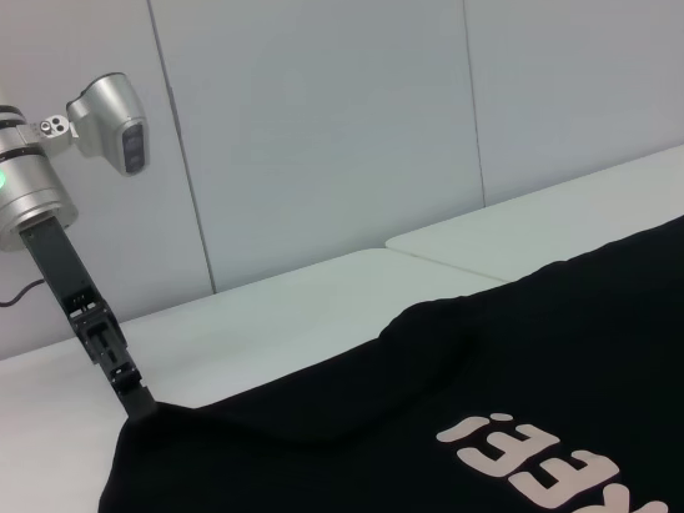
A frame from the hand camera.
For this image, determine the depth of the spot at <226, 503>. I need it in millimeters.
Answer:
436 mm
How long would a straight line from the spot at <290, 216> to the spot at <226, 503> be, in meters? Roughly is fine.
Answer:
0.51 m
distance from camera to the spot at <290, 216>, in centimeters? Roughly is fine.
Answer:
91 cm
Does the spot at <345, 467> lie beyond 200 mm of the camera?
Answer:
Yes
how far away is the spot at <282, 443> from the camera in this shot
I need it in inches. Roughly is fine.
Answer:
19 in
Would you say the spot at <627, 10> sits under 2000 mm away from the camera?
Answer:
Yes
